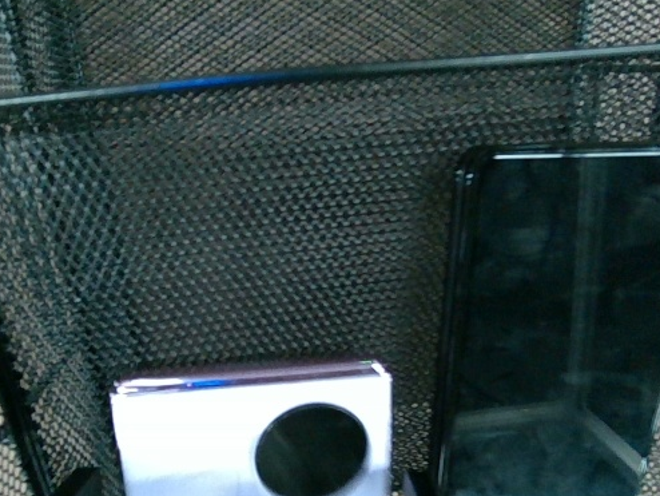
1. Suppose the image were accidentally flipped left-to-right. On which side of centre would the long black phone seen at column 569, row 361 then be, right or left?
Left
2. If some code reports x(the lilac-white phone seen at column 251, row 487) < x(the long black phone seen at column 569, row 361) for this photo, which way across the image, left or right, does its x-axis run?
Right
3. In pixel coordinates with the origin at the top-left and y increasing downward, which has the smaller y value: the lilac-white phone seen at column 251, row 487 or the long black phone seen at column 569, row 361?
The long black phone
